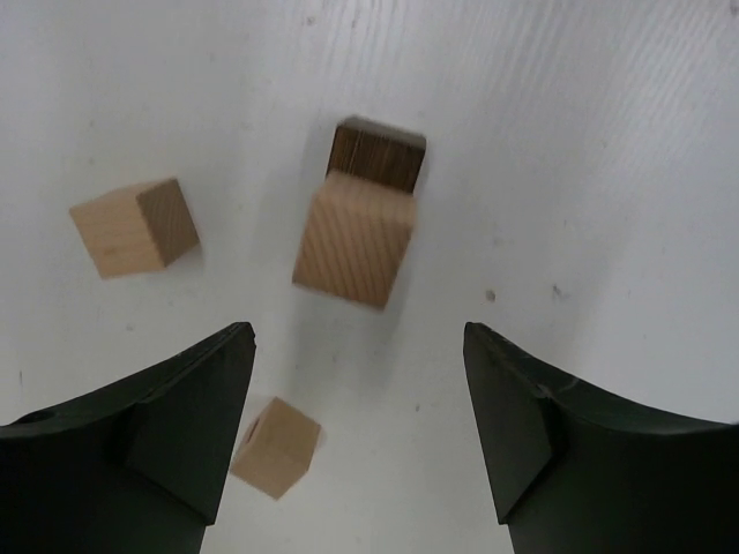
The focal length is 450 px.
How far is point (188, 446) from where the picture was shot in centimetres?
10.0

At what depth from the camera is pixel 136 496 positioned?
0.258 ft

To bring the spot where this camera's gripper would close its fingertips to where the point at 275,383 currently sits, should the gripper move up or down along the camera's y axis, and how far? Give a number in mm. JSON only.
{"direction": "down", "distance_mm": 34}

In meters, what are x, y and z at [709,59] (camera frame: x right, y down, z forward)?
(0.111, -0.074, 0.148)

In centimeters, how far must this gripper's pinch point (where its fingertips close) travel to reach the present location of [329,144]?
7.4

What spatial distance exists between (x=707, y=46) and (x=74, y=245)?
10.23 inches

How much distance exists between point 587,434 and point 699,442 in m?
0.023

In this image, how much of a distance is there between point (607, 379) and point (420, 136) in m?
0.139

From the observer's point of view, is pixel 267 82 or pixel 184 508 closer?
pixel 184 508

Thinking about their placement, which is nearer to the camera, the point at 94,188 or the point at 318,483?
the point at 94,188

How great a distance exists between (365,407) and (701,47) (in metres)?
0.196

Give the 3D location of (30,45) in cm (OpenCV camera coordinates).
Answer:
(-12.9, -9.0, 16.9)

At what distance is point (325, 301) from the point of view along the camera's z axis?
20.4 centimetres

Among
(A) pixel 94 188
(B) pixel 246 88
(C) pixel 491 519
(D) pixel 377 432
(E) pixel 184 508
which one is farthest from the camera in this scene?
(C) pixel 491 519

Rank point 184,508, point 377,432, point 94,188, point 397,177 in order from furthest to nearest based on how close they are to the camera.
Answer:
point 377,432, point 94,188, point 397,177, point 184,508

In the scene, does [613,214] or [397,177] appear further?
[613,214]

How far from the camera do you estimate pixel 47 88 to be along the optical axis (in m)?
0.175

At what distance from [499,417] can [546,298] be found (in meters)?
0.097

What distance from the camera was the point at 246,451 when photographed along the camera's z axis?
21.0 centimetres

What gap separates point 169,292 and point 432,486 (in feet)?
0.560

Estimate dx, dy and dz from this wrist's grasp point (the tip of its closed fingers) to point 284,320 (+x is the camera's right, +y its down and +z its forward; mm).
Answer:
(-35, 1, 61)

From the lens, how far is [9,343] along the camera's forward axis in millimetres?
235

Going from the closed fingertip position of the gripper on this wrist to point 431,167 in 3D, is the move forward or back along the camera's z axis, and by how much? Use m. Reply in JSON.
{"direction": "forward", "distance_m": 0.024}

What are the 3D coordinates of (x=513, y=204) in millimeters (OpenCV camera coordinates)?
(55, -31, 176)

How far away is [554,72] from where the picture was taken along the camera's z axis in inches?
6.08

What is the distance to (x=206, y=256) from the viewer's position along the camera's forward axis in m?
0.200

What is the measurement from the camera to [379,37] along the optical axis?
15.6 cm
